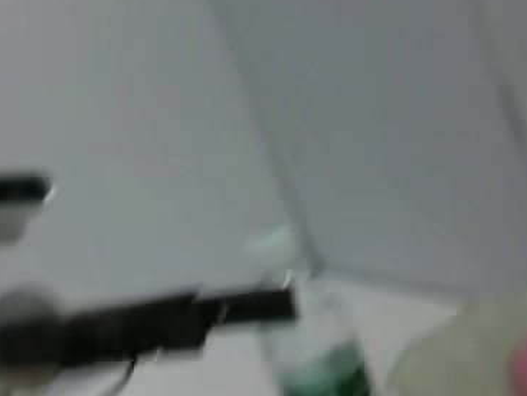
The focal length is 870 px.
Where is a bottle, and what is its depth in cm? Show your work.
Pixel: (313, 354)
Edges: (276, 383), (361, 350)
Size in pixels = √((361 − 276)² + (383 − 350)²) = 91 px
Physical size ≈ 5.6 cm
Distance from the camera = focal length × physical size / size in pixels = 870 × 5.6 / 91 = 53.5 cm
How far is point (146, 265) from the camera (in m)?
0.958
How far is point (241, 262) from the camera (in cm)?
100.4
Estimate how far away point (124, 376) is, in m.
0.824
